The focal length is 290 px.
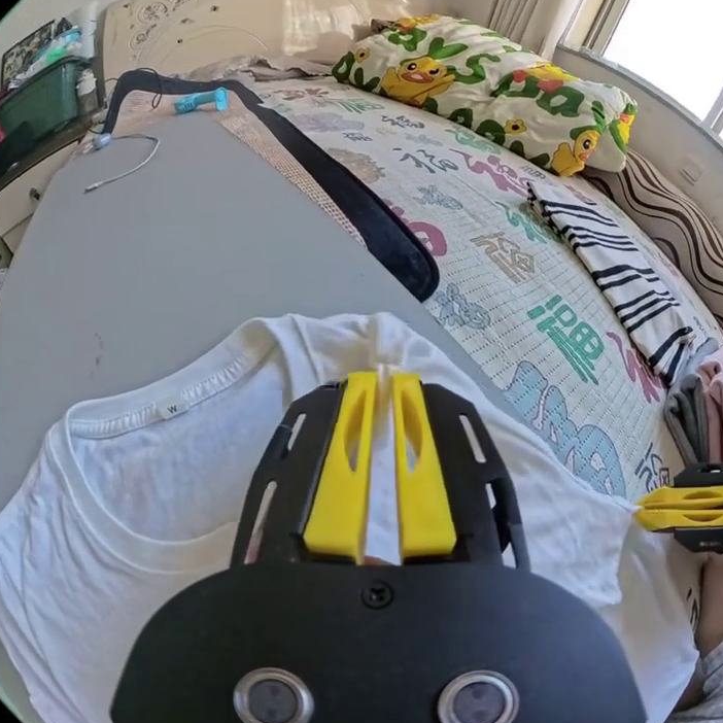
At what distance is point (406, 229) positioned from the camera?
0.334m

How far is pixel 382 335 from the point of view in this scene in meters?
0.230

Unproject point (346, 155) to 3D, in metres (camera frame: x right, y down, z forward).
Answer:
(-0.033, -0.378, 0.457)

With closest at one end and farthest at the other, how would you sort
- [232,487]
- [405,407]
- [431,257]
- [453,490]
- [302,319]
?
[453,490]
[405,407]
[232,487]
[302,319]
[431,257]

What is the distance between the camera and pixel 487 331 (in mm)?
278

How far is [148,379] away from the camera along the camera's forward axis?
7.78 inches

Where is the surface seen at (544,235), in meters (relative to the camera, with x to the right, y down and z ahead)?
(0.303, -0.215, 0.401)

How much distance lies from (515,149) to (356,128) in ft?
1.642

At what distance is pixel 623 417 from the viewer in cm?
24.6

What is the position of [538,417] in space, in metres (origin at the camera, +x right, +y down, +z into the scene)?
(0.162, 0.052, 0.234)

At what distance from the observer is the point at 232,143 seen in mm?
444

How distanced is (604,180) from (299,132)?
1.128 meters

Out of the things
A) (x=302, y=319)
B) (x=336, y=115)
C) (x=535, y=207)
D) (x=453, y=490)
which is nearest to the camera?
(x=453, y=490)

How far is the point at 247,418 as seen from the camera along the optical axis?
192 millimetres

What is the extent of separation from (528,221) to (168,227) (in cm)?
54.4

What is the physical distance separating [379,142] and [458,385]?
571mm

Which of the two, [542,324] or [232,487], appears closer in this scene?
[232,487]

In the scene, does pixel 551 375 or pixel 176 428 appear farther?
pixel 551 375

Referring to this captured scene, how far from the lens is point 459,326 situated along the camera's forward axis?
10.82 inches

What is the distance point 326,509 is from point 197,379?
17.7 centimetres

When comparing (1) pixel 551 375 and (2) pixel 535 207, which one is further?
(2) pixel 535 207

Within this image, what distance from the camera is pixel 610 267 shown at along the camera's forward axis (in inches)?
14.50

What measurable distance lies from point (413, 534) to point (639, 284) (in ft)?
1.952
